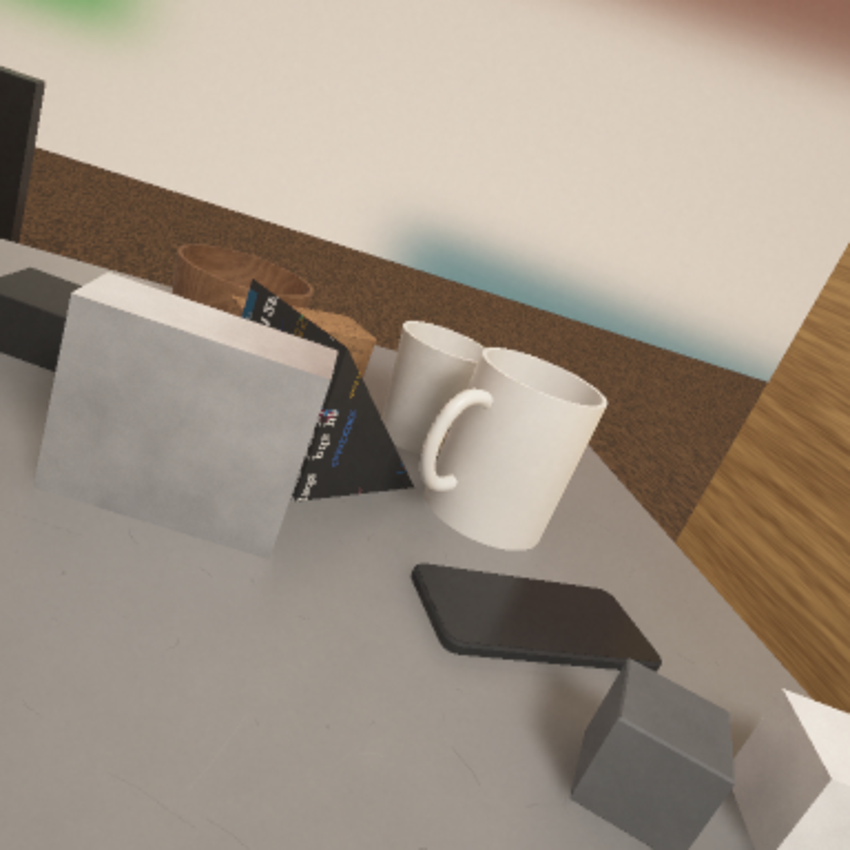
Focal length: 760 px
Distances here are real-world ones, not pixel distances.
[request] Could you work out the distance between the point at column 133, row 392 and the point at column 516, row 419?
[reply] 23.1 centimetres
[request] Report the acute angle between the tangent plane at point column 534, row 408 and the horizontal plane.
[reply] 90 degrees
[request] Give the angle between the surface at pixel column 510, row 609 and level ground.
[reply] 0 degrees
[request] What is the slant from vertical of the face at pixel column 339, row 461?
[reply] 0 degrees
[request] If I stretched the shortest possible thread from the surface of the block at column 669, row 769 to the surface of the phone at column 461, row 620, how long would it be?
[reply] 4.5 centimetres
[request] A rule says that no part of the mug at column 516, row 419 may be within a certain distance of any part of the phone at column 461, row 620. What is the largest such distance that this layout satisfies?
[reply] 4.1 centimetres
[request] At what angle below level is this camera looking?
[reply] 20 degrees
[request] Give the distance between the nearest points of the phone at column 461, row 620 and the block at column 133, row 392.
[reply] 8.1 centimetres
